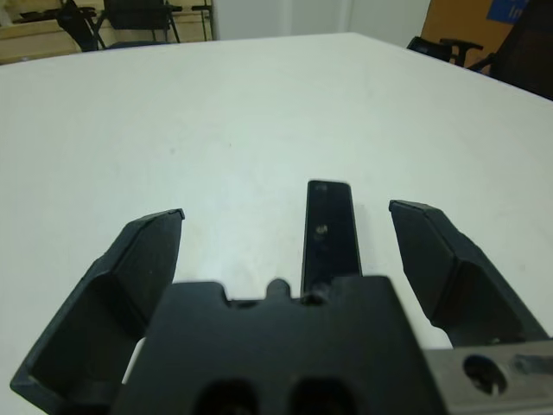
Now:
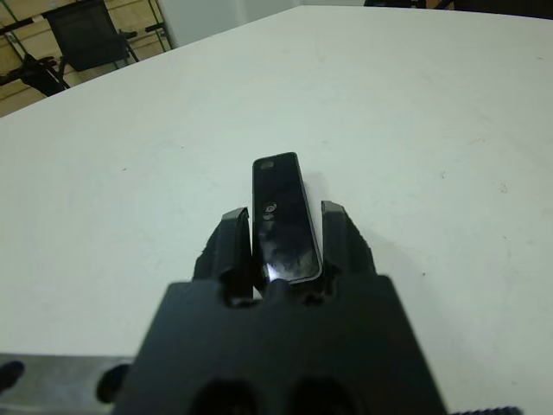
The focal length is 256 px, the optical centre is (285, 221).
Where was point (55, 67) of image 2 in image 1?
[94, 19]
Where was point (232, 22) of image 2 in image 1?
[276, 25]
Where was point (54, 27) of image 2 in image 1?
out of view
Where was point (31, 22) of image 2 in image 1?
out of view
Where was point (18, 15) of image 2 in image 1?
out of view
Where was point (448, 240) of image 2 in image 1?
hidden
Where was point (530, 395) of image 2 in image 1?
out of view
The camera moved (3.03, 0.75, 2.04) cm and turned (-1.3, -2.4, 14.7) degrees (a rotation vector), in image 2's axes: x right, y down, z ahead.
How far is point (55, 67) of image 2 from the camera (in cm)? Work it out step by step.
Same point in image 1: (94, 19)
Lens distortion: too large to triangulate
Depth by eye ~ 165.4 cm
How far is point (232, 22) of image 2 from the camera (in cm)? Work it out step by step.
Same point in image 1: (276, 25)
Lens distortion: small
Without the rotation = (276, 25) rotated by (1.3, 2.4, -14.7) degrees = (236, 24)
Parallax in x = 236 - 232 = 4 px, too small to triangulate
Depth by eye ~ 212.4 cm
